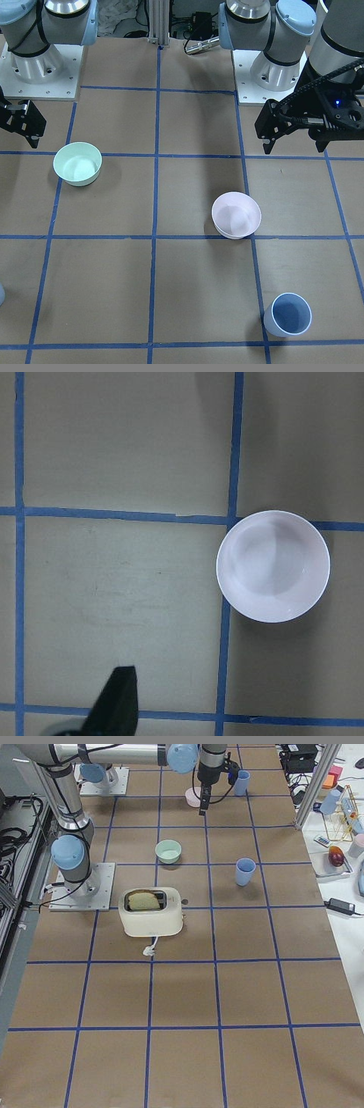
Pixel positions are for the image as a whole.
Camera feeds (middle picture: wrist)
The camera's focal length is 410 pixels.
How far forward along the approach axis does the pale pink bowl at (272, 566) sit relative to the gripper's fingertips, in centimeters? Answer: 30.6 cm in the pointing direction.
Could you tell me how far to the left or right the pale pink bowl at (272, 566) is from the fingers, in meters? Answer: 0.037 m to the right, approximately.
